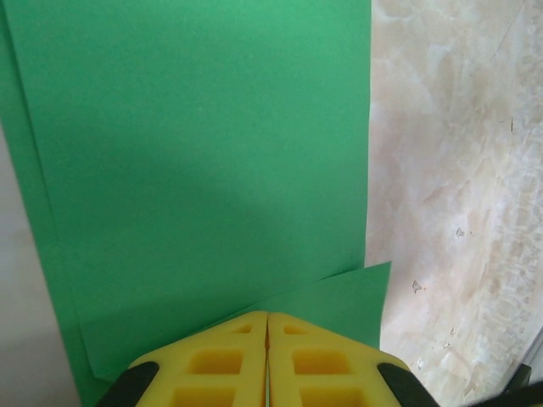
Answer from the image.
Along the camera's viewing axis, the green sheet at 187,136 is 73mm out.
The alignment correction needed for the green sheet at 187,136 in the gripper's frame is 18mm to the left and 54mm up.
